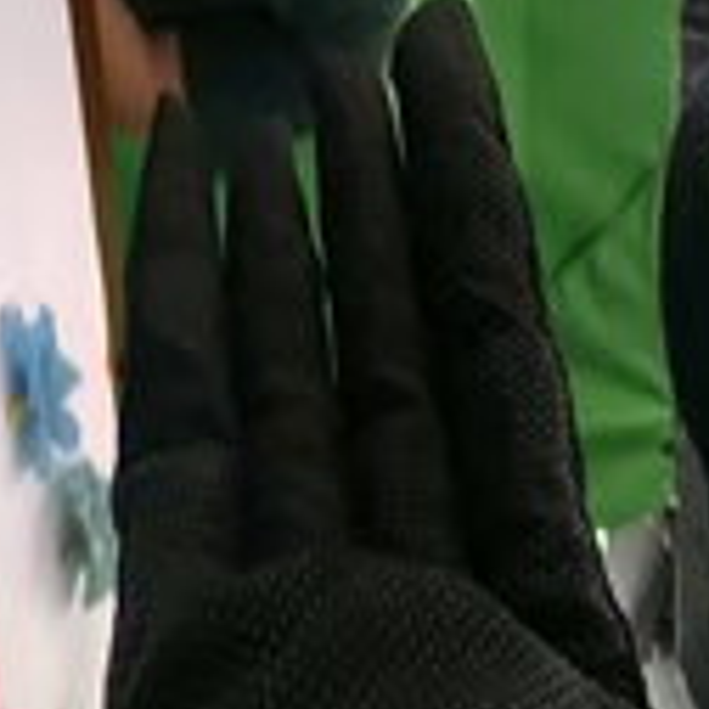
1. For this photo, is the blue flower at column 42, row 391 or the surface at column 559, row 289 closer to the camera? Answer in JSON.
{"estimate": "blue flower at column 42, row 391"}
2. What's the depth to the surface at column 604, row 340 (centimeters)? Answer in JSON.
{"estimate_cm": 152.1}
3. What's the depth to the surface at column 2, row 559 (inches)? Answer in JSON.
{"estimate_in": 10.8}
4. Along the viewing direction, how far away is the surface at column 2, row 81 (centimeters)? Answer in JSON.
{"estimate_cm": 29.7}
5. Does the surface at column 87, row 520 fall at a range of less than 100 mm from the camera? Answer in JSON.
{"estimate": false}
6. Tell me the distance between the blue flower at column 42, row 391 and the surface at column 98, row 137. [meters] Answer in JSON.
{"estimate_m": 0.172}
